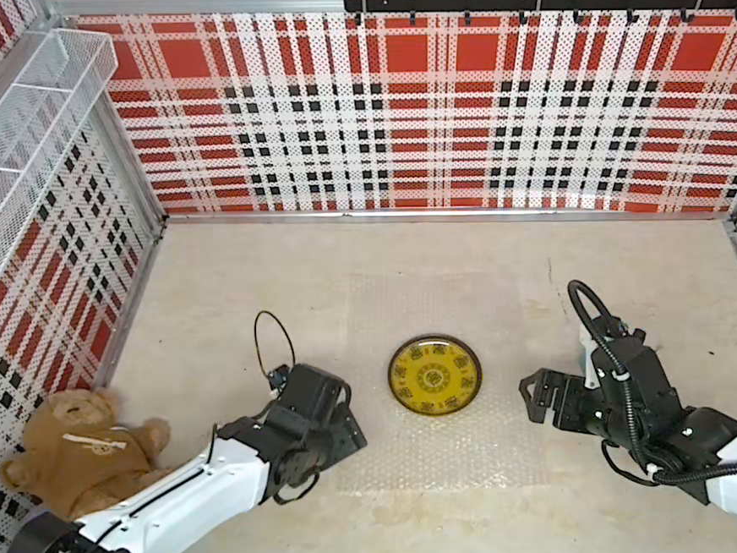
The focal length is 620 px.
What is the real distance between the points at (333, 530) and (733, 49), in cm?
96.6
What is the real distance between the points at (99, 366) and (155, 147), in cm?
40.8
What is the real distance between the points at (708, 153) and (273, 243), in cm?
85.5
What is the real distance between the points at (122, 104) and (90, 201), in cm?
17.6
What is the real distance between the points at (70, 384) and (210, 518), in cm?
58.5
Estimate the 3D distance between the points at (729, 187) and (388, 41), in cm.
73.5
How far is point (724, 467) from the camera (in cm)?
55.6
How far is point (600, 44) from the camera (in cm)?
100.5
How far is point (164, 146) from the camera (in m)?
1.154
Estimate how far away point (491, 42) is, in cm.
99.7
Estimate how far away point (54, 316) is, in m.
0.952
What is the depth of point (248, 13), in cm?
95.4
